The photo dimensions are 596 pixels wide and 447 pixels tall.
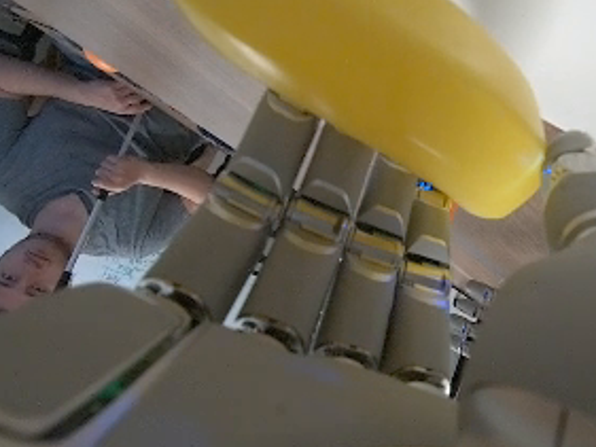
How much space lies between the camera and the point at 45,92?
148.4 cm

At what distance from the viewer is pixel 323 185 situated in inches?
4.58

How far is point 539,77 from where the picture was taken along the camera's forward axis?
0.195 metres

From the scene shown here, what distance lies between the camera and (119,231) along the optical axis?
157.0 cm

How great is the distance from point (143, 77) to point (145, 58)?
0.067 metres

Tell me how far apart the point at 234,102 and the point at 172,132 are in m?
1.139

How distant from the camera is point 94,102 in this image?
146.9 cm

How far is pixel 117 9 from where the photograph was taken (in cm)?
44.1

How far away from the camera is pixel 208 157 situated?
1684mm

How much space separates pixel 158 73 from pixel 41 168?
1096 mm

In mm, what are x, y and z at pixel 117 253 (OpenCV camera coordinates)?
(-504, 87, 1599)

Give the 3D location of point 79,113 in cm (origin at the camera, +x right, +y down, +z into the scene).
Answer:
(-55.7, -27.1, 150.2)

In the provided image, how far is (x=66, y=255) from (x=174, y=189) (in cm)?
31.2

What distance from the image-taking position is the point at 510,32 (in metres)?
0.186

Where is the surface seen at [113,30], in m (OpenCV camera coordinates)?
(-0.155, -0.159, 0.493)

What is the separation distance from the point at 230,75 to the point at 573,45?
32.4cm

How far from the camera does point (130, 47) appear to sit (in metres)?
0.512
